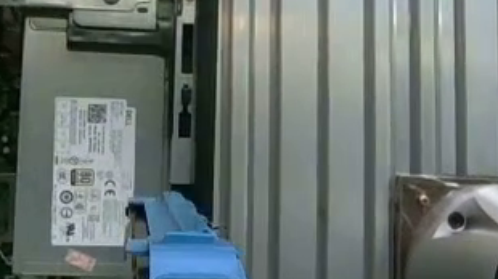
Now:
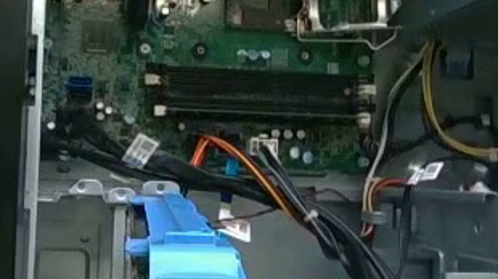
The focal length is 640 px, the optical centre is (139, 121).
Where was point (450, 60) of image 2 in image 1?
hidden
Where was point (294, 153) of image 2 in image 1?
out of view
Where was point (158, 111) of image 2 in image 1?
out of view
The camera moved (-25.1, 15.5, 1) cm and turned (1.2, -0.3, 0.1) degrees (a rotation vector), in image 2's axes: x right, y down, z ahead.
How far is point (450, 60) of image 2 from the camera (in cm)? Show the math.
In image 1: hidden, so can't triangulate
Depth ≈ 46.9 cm
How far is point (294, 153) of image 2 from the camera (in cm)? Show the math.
In image 1: out of view, so can't triangulate
Depth ≈ 43.6 cm
